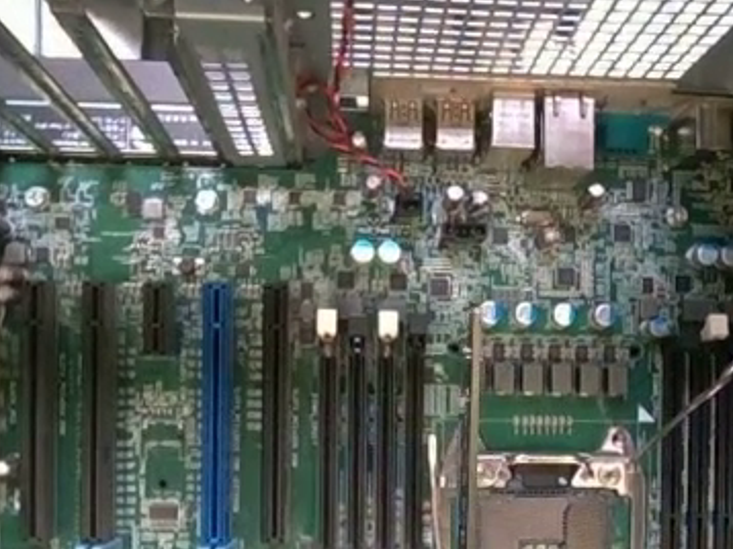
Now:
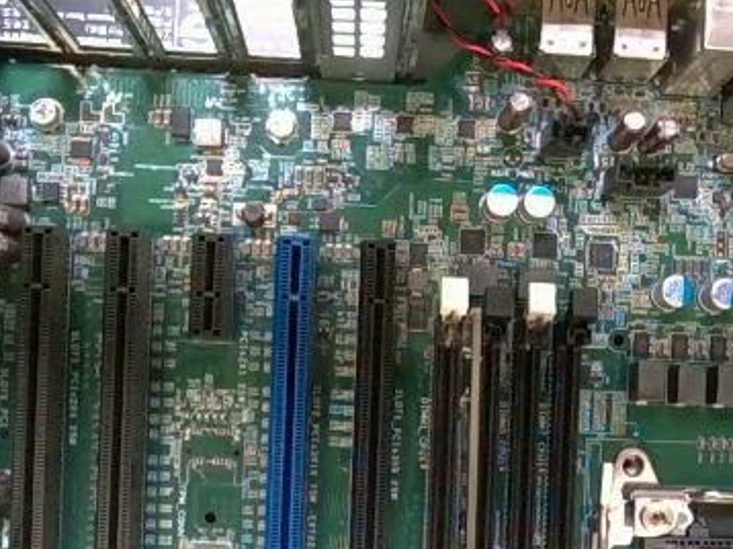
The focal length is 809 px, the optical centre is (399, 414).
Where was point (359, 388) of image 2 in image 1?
[266, 388]
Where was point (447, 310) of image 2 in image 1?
[322, 332]
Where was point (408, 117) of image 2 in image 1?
[297, 192]
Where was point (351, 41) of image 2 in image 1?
[246, 143]
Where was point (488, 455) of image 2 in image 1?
[359, 433]
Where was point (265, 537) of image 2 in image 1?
[202, 496]
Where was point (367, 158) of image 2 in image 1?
[268, 223]
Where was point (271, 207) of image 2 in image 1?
[200, 260]
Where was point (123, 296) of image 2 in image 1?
[95, 327]
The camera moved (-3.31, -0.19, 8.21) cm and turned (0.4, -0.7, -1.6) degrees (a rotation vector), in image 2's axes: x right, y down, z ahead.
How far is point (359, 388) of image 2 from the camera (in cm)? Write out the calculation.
Same point in image 1: (266, 388)
Lens distortion: small
Corrected for the turn = (266, 388) rotated by (-0.4, 0.7, 1.6) degrees = (277, 390)
Parallax in x = 277 - 359 = -82 px
Pixels from centre = 277 - 399 = -122 px
Depth = (focal length · move right - pixels from centre · move ahead) / parallax = (809 · (-3.31) - (-122) · 8.21) / (-82) = (-2677.79 - (-1001.62)) / (-82) = -1676.17 / (-82) = 20.4 cm
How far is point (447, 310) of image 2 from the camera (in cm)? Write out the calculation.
Same point in image 1: (322, 332)
Lens distortion: small
Corrected for the turn = (322, 332) rotated by (-0.4, 0.7, 1.6) degrees = (334, 336)
Parallax in x = 334 - 447 = -113 px
Pixels from centre = 334 - 399 = -65 px
Depth = (focal length · move right - pixels from centre · move ahead) / parallax = (809 · (-3.31) - (-65) · 8.21) / (-113) = (-2677.79 - (-533.65)) / (-113) = -2144.14 / (-113) = 19.0 cm
